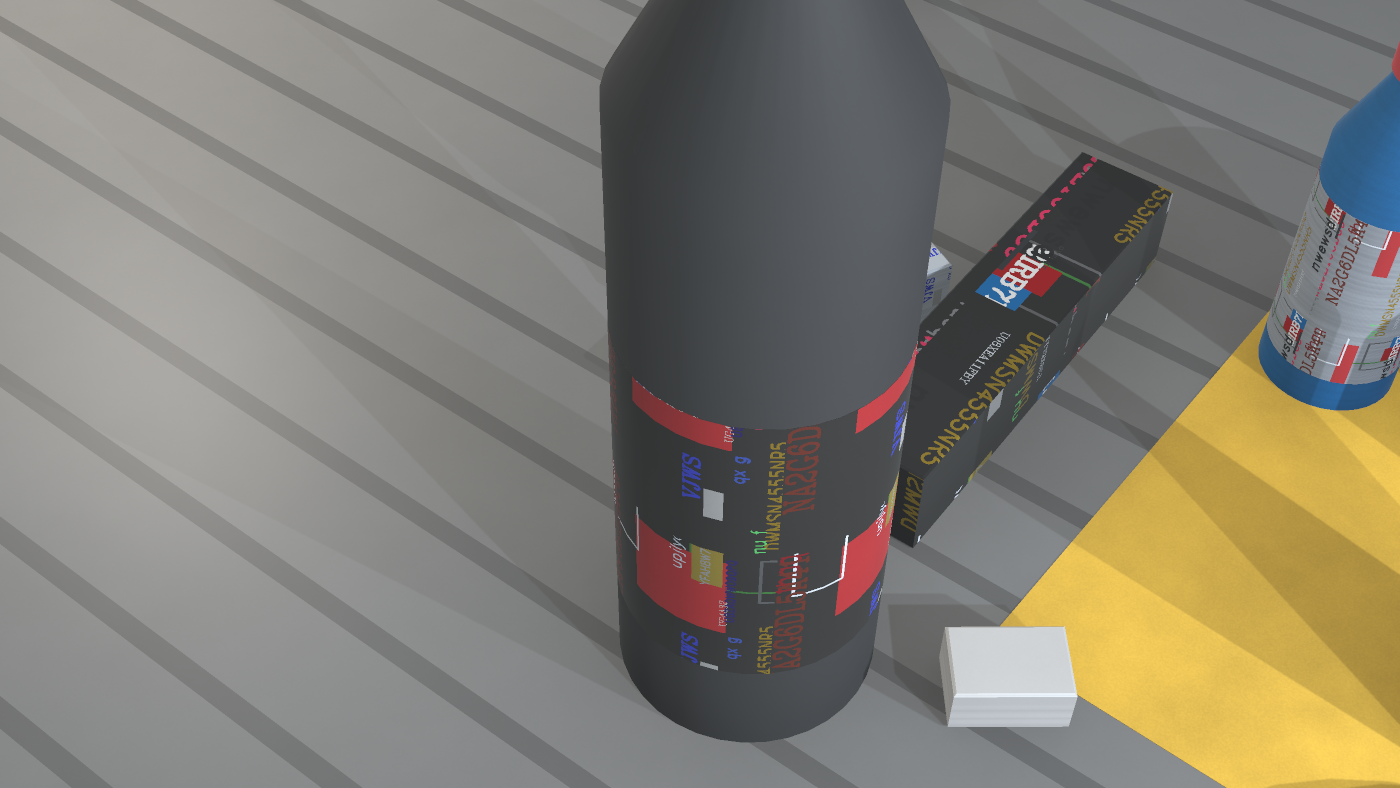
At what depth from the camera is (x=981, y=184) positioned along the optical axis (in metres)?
0.782

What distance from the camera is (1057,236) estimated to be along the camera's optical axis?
0.700 meters

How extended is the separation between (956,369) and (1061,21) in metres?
0.286

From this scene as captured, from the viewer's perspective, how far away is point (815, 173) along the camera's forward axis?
1.366ft

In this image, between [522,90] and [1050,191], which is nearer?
[1050,191]

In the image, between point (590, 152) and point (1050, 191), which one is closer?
point (1050, 191)

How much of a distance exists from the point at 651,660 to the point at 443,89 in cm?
34.8

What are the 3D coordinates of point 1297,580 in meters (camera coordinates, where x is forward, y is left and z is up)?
(0.636, -0.213, -0.066)

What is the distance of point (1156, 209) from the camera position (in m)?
0.712

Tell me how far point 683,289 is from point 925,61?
0.266ft

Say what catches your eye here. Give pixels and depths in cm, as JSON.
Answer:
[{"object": "block", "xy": [1007, 677], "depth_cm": 58.4}]

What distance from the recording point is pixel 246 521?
650 millimetres

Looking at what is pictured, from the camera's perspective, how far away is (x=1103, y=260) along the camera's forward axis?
0.691m

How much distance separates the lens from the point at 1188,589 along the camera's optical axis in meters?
0.633

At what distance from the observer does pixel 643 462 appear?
50.9cm

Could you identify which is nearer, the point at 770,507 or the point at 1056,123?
the point at 770,507

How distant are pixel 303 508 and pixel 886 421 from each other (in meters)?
0.254

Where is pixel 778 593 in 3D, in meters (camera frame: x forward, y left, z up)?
(0.529, -0.023, -0.059)
